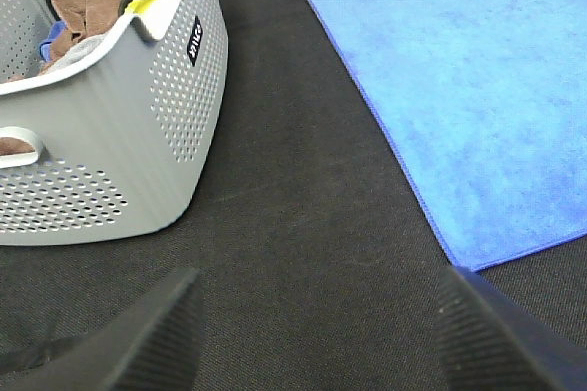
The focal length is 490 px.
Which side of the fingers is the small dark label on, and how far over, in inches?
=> left by 4.4 inches
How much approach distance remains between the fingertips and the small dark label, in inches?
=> 15.6 inches
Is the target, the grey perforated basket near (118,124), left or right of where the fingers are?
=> left
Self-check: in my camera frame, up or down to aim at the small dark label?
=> up
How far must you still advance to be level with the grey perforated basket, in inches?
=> 9.5 inches
